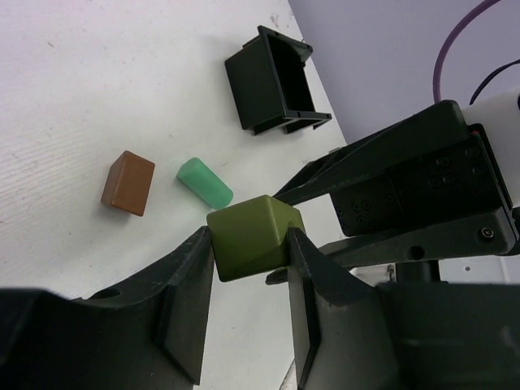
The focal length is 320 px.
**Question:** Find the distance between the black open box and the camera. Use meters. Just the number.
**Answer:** 0.403

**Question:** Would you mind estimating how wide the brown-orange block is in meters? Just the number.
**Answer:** 0.036

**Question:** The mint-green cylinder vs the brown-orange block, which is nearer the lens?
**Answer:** brown-orange block

